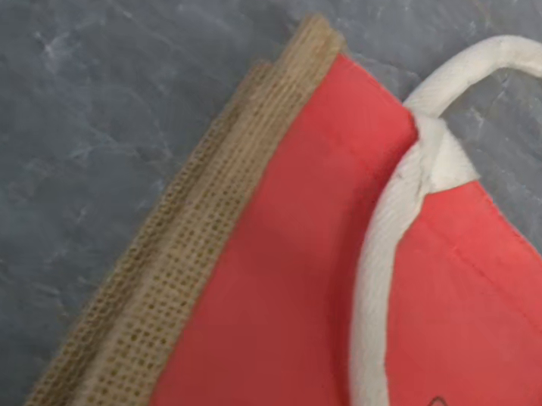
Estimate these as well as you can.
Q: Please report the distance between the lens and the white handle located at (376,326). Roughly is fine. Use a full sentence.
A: The white handle located at (376,326) is at a depth of 17 cm.
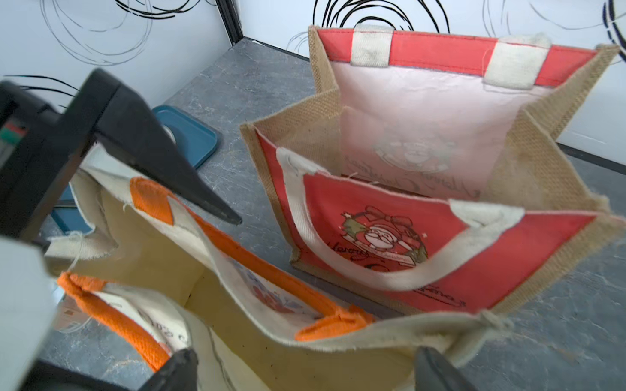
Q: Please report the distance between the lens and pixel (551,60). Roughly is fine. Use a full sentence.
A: Pixel (551,60) is at a depth of 24 cm.
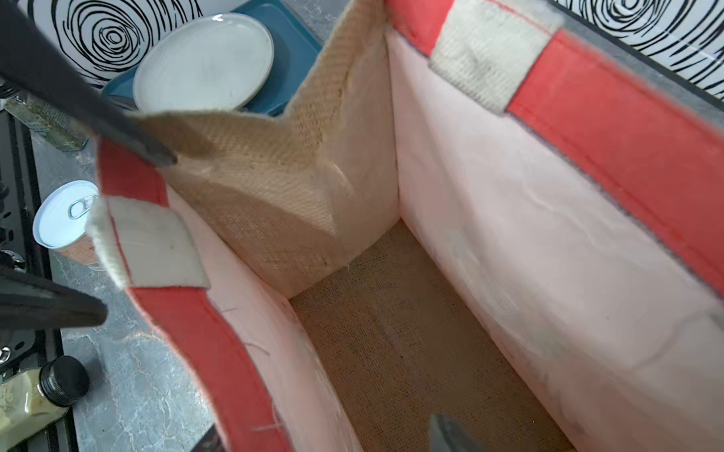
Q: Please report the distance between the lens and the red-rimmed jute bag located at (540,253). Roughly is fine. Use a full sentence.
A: The red-rimmed jute bag located at (540,253) is at a depth of 17 cm.
